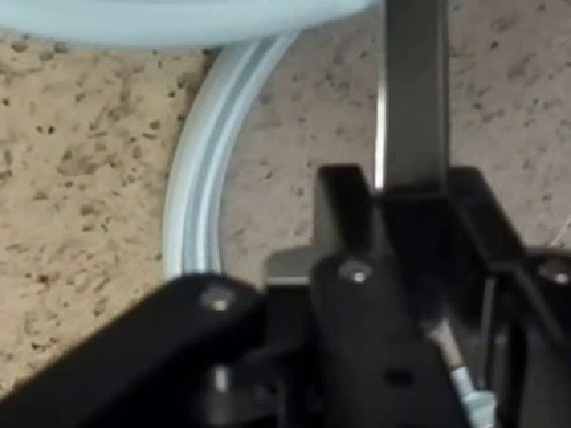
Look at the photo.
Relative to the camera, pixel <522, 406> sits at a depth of 13.3 centimetres.
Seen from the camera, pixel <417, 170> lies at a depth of 16.6 centimetres.
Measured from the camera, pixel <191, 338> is 11.2 centimetres away.
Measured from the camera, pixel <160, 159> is 24.9 centimetres away.
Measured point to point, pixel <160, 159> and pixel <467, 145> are 9.7 centimetres apart.
